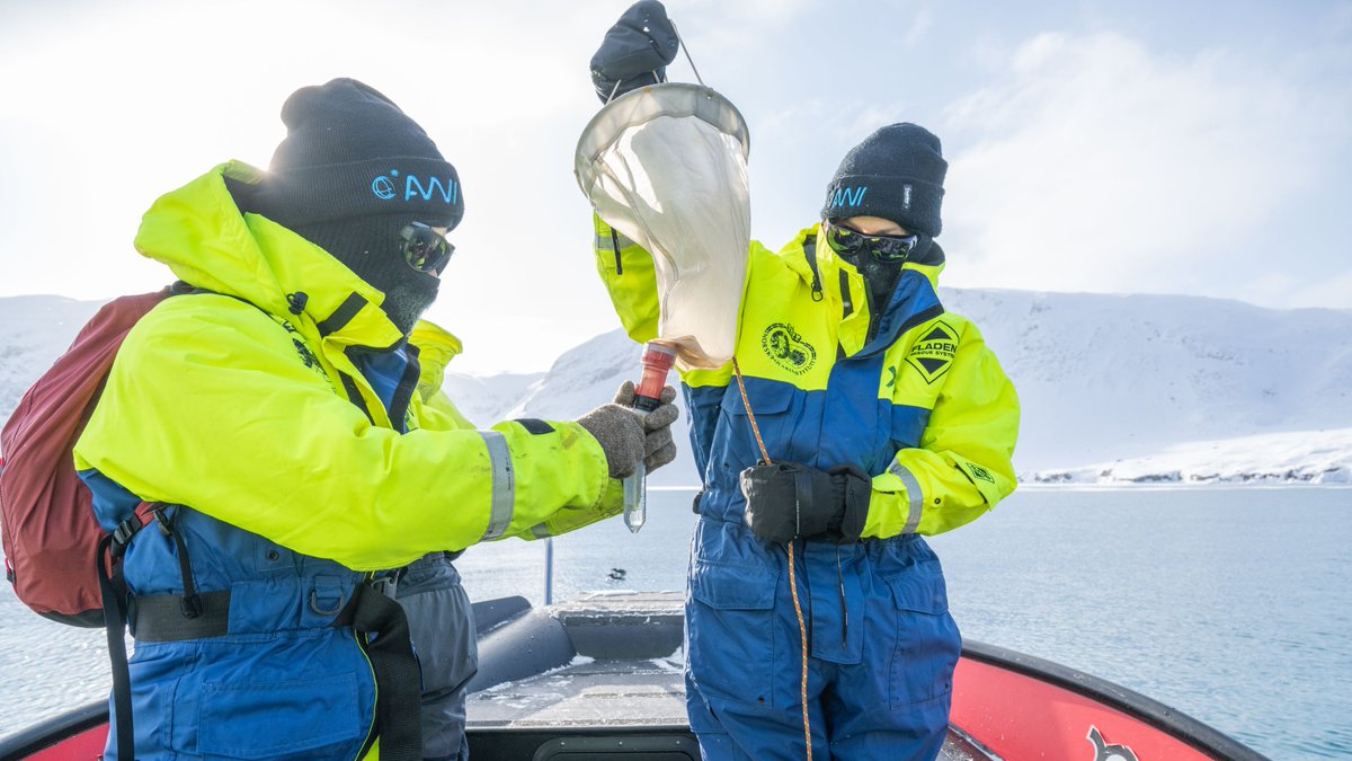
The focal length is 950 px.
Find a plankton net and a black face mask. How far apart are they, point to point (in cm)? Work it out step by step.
Plankton net: pixel (677, 204), depth ~ 123.1 cm
Black face mask: pixel (379, 263), depth ~ 125.7 cm
Offset across the image ~ 40.0 cm
Depth offset = 125.7 - 123.1 = 2.6 cm
Total distance = sqrt(offset across the image**2 + depth offset**2) = sqrt(40.0**2 + 2.6**2) = 40.1 cm
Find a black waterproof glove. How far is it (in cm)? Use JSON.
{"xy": [806, 501], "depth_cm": 130.9}
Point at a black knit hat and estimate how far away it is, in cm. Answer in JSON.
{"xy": [354, 162], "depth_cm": 123.1}
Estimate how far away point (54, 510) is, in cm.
106.1
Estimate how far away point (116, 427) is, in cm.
95.5
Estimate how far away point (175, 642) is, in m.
1.031
